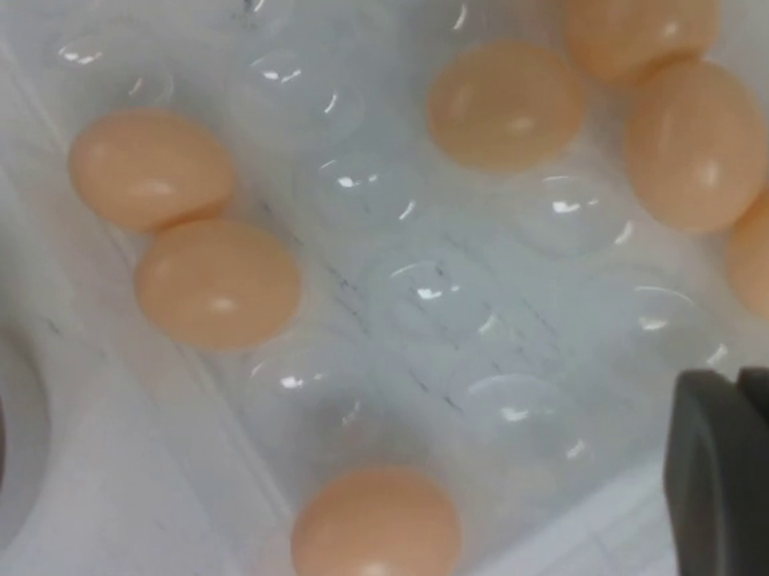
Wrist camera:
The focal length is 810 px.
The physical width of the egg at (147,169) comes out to 5.2 cm.
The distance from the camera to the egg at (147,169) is 27.1 cm.
